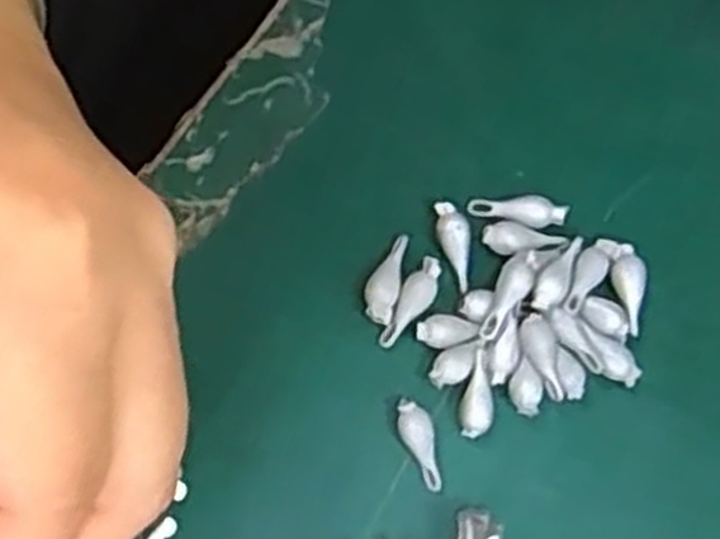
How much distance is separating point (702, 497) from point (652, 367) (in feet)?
0.108

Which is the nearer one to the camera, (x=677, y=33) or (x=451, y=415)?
(x=451, y=415)

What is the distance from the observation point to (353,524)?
0.230 meters

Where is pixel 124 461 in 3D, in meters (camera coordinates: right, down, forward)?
(-0.040, 0.032, 0.166)

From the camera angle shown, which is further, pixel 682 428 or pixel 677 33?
pixel 677 33

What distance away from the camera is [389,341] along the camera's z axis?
0.784 ft

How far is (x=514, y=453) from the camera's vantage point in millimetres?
239

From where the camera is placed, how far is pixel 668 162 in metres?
0.262

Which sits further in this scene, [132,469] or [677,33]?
[677,33]

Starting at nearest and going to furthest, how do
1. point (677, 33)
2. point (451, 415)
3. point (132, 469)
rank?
point (132, 469) < point (451, 415) < point (677, 33)

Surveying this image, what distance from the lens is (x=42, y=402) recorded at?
143 millimetres

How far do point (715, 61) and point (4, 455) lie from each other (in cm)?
20.8

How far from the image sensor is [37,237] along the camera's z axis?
143 mm

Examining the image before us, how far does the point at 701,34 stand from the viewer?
273mm

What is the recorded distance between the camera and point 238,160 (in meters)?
0.248

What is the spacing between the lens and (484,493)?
23.5 cm

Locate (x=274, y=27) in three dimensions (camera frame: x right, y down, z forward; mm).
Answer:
(-22, -61, 258)

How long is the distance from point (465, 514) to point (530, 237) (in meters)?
0.067

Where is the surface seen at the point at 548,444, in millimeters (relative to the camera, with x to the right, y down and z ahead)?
(44, 41, 241)

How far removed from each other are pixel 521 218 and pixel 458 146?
0.025 m

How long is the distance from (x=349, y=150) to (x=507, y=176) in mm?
40

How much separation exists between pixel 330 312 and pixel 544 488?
6.5cm

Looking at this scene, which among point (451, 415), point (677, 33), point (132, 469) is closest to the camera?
point (132, 469)
